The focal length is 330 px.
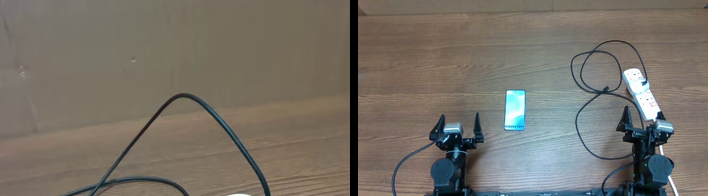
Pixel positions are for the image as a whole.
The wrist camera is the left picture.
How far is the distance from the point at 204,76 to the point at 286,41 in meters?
0.170

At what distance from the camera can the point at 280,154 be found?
1.528 feet

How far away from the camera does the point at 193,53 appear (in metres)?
0.609

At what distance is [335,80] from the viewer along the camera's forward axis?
65.6 cm

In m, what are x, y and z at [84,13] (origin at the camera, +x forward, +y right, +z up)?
(0.572, -0.149, 0.140)

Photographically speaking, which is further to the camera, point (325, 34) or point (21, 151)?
point (325, 34)

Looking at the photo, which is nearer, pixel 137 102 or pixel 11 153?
pixel 11 153

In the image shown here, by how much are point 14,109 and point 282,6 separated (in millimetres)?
519

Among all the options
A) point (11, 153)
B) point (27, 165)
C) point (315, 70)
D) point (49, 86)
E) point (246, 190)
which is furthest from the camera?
point (315, 70)

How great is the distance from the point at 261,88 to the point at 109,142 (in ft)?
1.013

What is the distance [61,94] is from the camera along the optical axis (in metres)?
0.610

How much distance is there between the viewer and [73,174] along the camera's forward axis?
47.6cm

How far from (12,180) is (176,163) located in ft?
0.767

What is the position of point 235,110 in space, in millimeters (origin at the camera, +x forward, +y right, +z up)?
(628, 117, -25)

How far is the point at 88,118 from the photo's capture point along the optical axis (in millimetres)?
629

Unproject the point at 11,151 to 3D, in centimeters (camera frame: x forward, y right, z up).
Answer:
(56.1, -27.0, -8.9)

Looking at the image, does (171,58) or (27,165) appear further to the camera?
(171,58)

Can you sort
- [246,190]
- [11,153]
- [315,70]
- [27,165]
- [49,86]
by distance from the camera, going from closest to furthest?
[246,190] < [27,165] < [11,153] < [49,86] < [315,70]

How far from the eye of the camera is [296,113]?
58.7cm

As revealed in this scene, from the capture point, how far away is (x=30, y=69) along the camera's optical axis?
59.1cm

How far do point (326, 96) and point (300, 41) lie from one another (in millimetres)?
130

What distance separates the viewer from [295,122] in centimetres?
55.6

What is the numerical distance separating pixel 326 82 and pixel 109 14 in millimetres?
441
